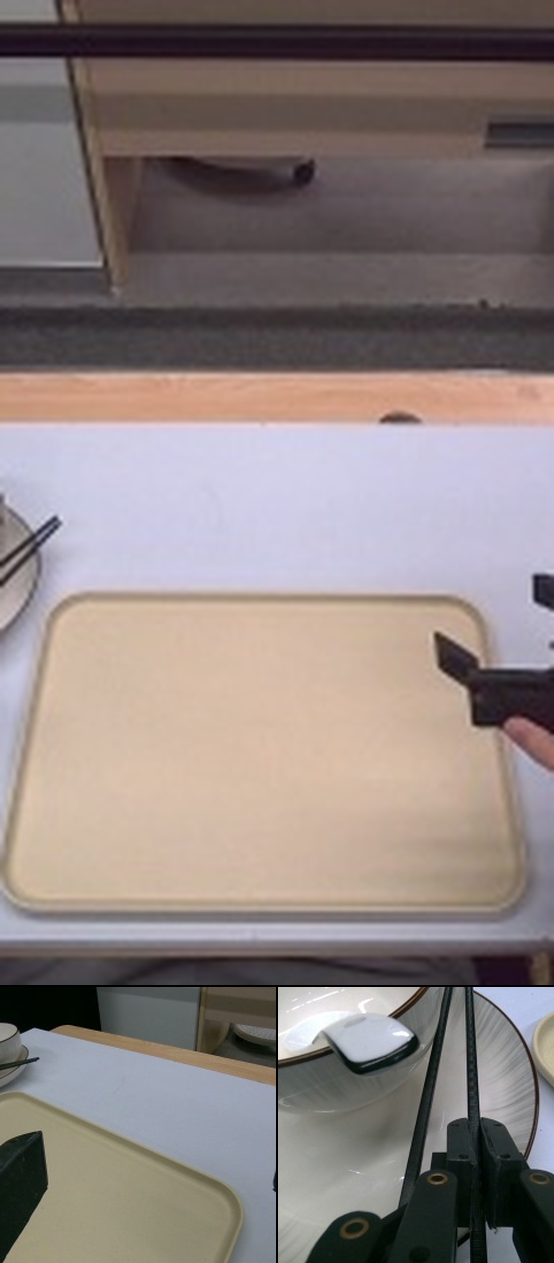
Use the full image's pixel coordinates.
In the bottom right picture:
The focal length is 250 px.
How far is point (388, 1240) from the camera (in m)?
0.060
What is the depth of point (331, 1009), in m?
0.145
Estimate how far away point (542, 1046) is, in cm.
16.0
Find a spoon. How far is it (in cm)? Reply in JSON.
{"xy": [368, 1041], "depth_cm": 5.8}
